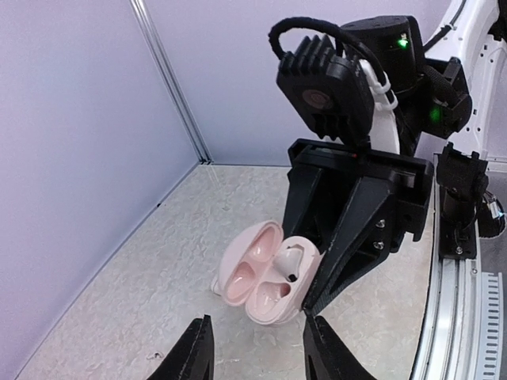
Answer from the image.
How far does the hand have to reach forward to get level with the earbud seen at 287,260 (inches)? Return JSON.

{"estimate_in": 1.6}

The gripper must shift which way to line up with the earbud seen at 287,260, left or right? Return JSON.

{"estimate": "right"}

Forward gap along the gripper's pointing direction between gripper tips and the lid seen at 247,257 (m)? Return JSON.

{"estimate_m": 0.042}

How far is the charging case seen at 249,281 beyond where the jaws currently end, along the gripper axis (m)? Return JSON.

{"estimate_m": 0.037}

